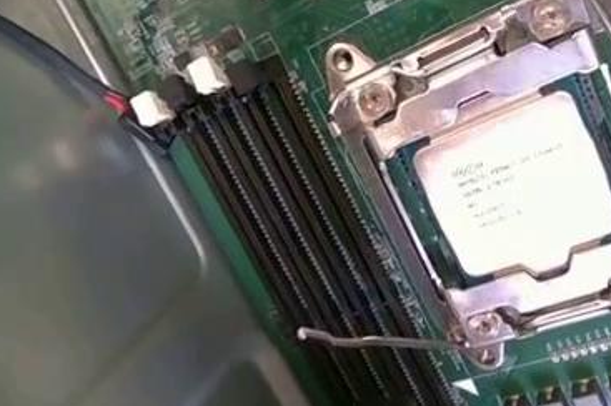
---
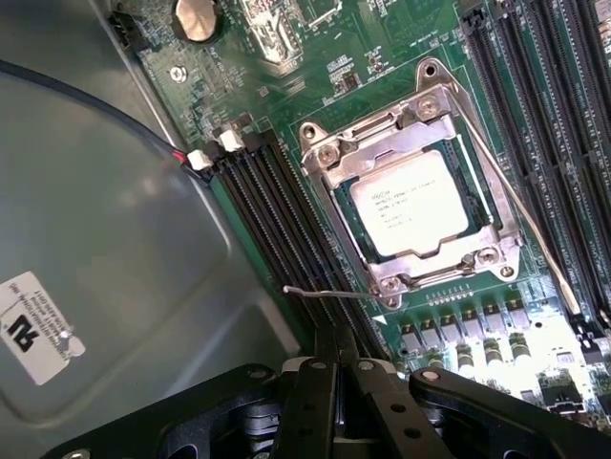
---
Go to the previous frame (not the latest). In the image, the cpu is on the right.
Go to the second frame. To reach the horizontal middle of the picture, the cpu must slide left.
